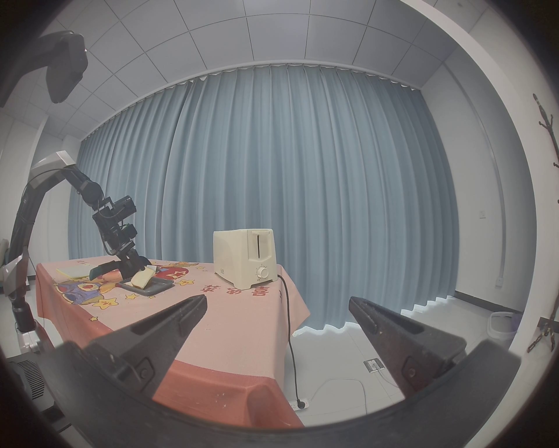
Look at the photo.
> Checking: how far is point <385, 346> from my camera right now?
From the viewpoint of this photo, point <385, 346> is 5.6 centimetres away.
> Between point <222, 257> and point <359, 135>, which is nearer the lens?
Between point <359, 135> and point <222, 257>, the one closer to the camera is point <222, 257>.
> How far is point <162, 299> from where the picture was taken?
Relative to the camera, point <162, 299> sits at a depth of 27.5 centimetres.
> Report the point-to-point distance between point <359, 135> and point <267, 224>.
The actual distance between point <359, 135> and point <267, 224> is close to 123.3 centimetres.
